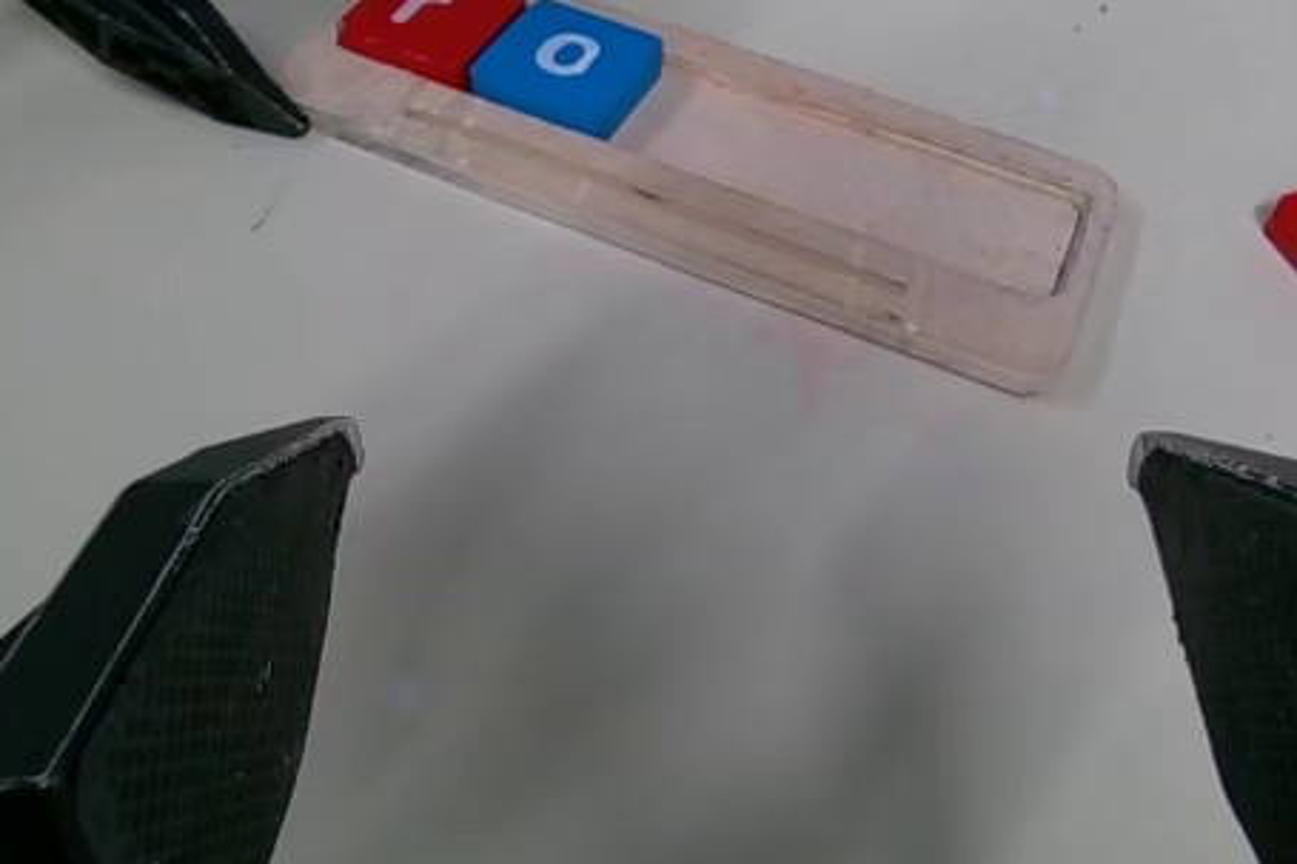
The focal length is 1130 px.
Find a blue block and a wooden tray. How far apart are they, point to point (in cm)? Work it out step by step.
Blue block: at (568, 67), depth ≈ 22.9 cm
Wooden tray: at (936, 238), depth ≈ 21.3 cm
Offset in the image plane ≈ 8.0 cm
Depth offset = 22.9 − 21.3 = 1.6 cm
Distance = √(offset in the image plane² + depth offset²) = √(8.0² + 1.6²) = 8.2 cm
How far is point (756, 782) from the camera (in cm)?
16.1
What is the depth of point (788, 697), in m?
0.168
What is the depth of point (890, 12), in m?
0.258
